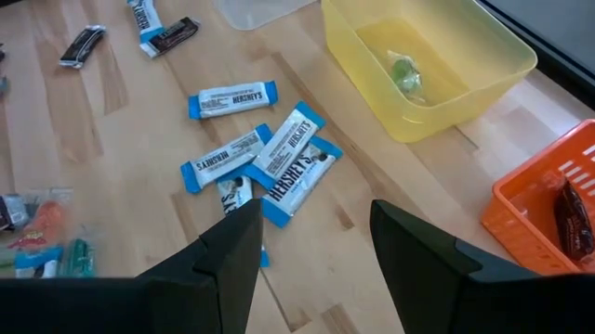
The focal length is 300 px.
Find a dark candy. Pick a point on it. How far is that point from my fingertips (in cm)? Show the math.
Where the fingertips would meet: pixel (325, 217), depth ≈ 10.9 cm
Dark candy: pixel (567, 218), depth ≈ 23.6 cm
Forward = object depth − fingertip depth = 23.6 − 10.9 = 12.7 cm
Right of the fingertips ≈ 20.3 cm
Down from the fingertips ≈ 2.3 cm
Total distance = √(forward² + right² + down²) = √(12.7² + 20.3² + 2.3²) = 24.1 cm
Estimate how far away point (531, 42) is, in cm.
32.3
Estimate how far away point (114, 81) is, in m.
0.350
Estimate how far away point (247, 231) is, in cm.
8.0
